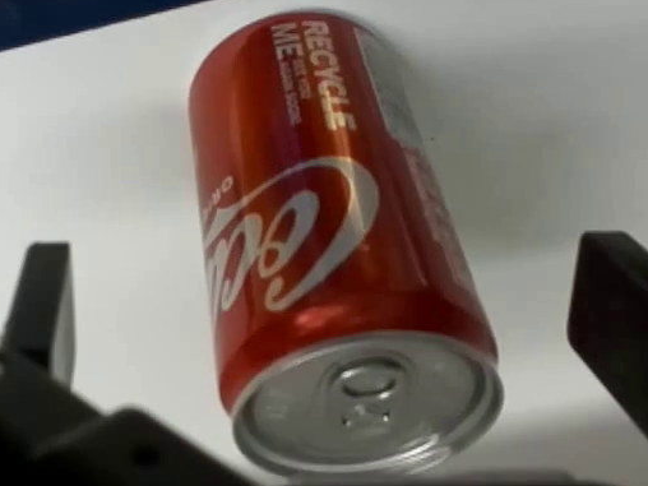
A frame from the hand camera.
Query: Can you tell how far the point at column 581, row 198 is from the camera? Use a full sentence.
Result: The point at column 581, row 198 appears at a camera distance of 31.0 cm.
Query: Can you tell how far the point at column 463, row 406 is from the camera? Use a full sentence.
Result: The point at column 463, row 406 appears at a camera distance of 20.2 cm.
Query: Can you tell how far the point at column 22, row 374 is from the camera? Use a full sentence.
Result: The point at column 22, row 374 appears at a camera distance of 11.3 cm.
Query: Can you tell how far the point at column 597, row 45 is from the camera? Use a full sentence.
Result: The point at column 597, row 45 appears at a camera distance of 26.8 cm.
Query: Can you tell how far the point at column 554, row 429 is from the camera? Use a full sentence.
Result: The point at column 554, row 429 appears at a camera distance of 40.5 cm.
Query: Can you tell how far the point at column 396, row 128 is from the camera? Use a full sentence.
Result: The point at column 396, row 128 appears at a camera distance of 22.6 cm.
